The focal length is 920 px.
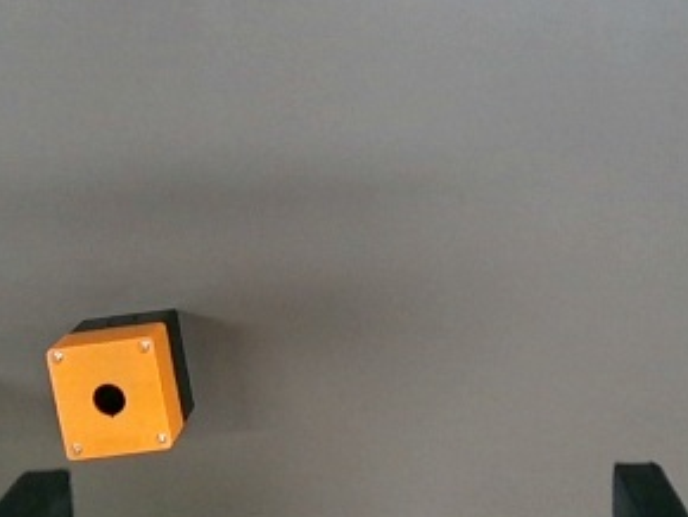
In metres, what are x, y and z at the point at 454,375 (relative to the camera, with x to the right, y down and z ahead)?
(0.080, 0.082, 0.668)

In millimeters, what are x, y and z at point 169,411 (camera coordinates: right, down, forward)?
(-114, 99, 631)

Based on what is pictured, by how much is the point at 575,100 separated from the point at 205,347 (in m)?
0.32

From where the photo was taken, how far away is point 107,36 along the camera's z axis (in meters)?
0.63

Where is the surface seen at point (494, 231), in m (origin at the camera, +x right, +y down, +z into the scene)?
(0.106, -0.020, 0.639)

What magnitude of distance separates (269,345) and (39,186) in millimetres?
198

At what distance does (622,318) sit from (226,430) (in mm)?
296

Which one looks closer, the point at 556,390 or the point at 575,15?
the point at 575,15

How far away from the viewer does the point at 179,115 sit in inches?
25.15

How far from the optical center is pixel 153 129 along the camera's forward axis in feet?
2.11

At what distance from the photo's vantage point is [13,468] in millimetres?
713

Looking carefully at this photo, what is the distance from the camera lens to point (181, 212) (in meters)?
0.66

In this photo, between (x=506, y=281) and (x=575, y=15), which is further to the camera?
(x=506, y=281)

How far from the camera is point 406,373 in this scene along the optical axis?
0.67m

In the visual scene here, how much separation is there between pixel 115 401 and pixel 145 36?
24.7cm

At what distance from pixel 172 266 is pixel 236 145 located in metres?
0.10

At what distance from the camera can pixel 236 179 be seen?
0.65m

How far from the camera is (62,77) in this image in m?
0.64

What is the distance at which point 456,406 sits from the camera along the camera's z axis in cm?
67.4

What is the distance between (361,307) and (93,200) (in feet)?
0.67

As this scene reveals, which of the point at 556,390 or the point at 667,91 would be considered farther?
the point at 556,390
